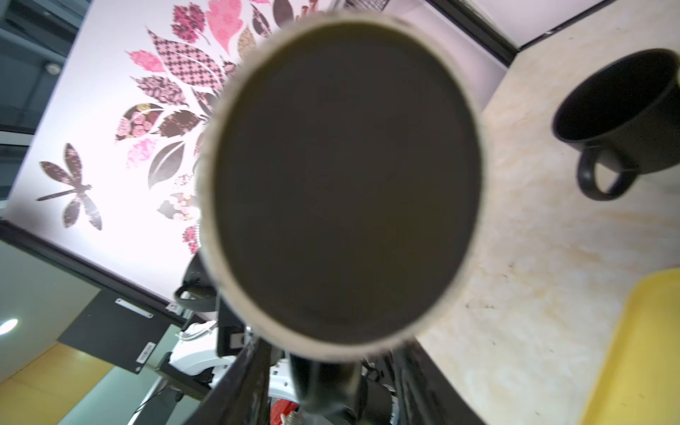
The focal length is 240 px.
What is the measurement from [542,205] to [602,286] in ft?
0.436

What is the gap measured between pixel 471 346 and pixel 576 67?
0.476m

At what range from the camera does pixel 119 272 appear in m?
0.636

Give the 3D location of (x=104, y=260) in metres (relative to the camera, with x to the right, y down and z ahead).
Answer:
(-0.598, 0.139, 0.628)

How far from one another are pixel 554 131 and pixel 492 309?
229 millimetres

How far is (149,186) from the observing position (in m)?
0.618

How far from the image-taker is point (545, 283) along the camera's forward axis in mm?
297

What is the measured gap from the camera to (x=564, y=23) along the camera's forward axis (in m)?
0.492

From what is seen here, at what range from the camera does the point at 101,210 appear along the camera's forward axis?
24.10 inches

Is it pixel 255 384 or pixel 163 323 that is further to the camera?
pixel 163 323

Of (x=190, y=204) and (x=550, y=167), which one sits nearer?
(x=550, y=167)

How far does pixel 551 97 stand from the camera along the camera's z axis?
1.430 feet

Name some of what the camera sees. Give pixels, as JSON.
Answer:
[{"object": "handle", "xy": [324, 379]}]

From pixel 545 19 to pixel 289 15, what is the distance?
57.2 cm

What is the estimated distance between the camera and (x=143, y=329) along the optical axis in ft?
2.346

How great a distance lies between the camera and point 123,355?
682 mm

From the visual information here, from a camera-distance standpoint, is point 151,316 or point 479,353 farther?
point 151,316

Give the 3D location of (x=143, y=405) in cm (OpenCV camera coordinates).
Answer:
(-50.2, 50.4, 63.8)
